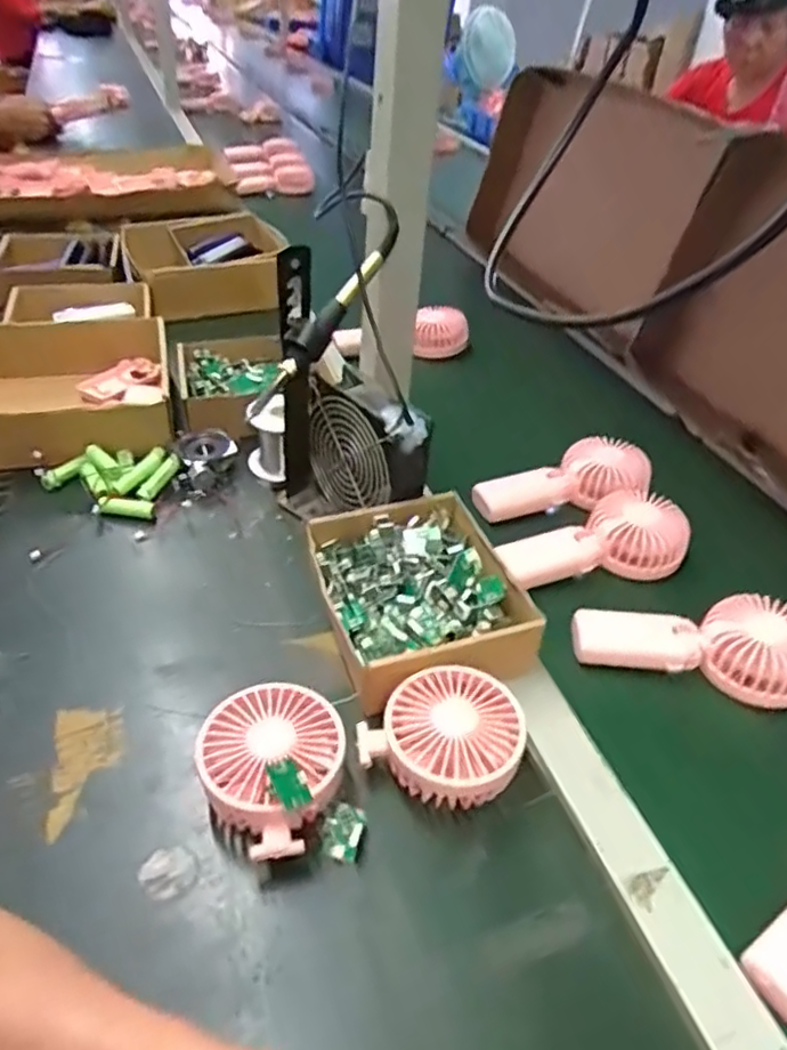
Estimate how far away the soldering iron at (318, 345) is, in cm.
58.1
